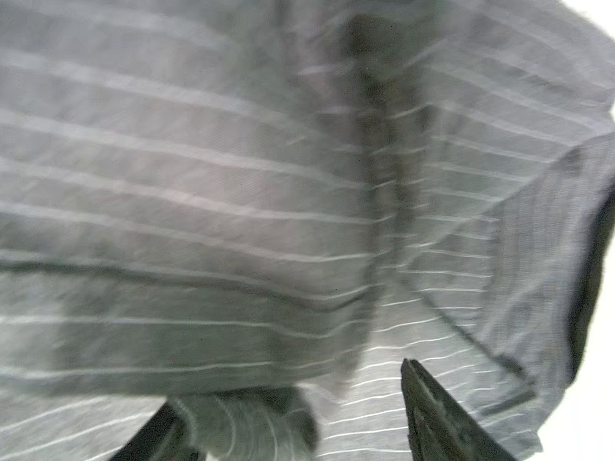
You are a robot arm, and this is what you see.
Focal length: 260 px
[INFO] camera-to-pixel x=198, y=443 distance (cm): 8.7
[INFO] estimated 3D distance, pixel x=178, y=91 to pixel x=198, y=443 (cm): 10.4
[INFO] depth at pixel x=396, y=443 (cm): 17.5
[INFO] pixel x=178, y=91 depth estimate (cm): 7.0
[INFO] more distant of pixel x=605, y=45 / pixel x=117, y=436: pixel x=605, y=45
[INFO] viewer distance to pixel x=547, y=283 (cm): 20.1
